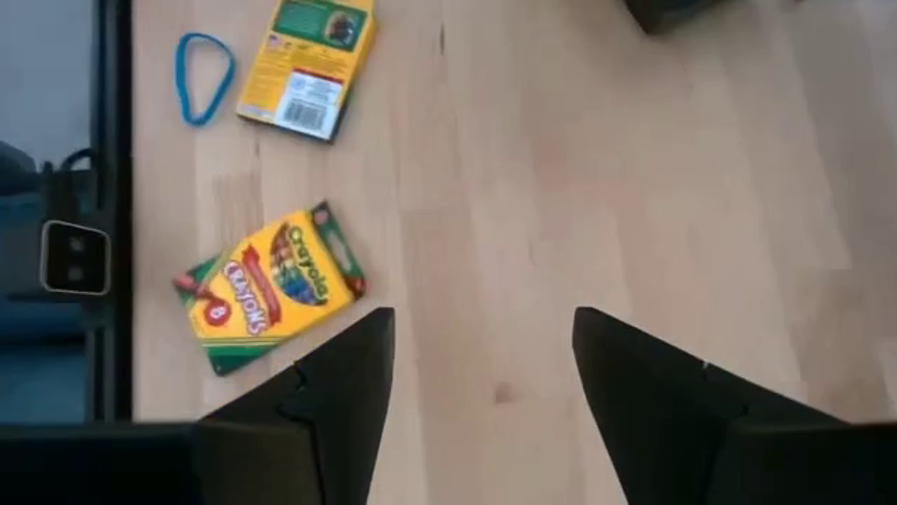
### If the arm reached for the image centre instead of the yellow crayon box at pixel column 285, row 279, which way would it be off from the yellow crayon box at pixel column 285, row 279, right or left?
Right

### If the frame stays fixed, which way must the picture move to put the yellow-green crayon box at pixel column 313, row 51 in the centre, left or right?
Right

